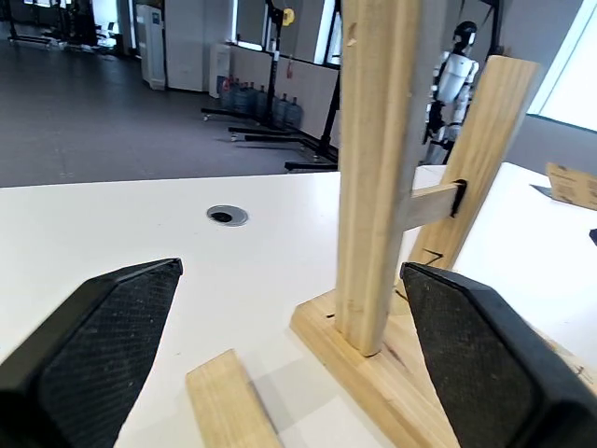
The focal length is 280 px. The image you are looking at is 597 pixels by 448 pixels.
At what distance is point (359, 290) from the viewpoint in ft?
0.637

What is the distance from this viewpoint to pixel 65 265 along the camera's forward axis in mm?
270

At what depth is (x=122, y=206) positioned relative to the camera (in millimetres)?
369

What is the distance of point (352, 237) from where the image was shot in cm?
17.9

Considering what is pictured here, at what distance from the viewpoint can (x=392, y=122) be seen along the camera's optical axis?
134mm

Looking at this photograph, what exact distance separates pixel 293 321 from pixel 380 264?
113 mm

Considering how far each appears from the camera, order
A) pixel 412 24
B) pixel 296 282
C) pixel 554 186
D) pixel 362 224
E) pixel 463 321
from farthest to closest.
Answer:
pixel 554 186, pixel 296 282, pixel 362 224, pixel 412 24, pixel 463 321

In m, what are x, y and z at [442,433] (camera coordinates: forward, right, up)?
(0.177, 0.090, -0.118)

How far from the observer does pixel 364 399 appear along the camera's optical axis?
0.677 feet

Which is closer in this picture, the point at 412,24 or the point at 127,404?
the point at 127,404

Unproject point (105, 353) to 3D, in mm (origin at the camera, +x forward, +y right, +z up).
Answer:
(61, -41, -23)

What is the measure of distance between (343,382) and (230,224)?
0.820ft

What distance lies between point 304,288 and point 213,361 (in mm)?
135

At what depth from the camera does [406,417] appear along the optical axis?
0.601ft

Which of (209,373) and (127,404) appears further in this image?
(209,373)

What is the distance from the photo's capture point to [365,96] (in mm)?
135

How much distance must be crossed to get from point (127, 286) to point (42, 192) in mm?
412

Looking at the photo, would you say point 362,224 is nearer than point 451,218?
Yes

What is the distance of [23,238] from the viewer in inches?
11.28

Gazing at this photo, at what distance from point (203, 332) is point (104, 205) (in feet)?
0.800

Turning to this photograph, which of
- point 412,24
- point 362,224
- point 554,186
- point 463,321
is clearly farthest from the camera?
point 554,186

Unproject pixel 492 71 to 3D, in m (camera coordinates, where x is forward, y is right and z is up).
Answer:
(0.215, 0.147, 0.132)
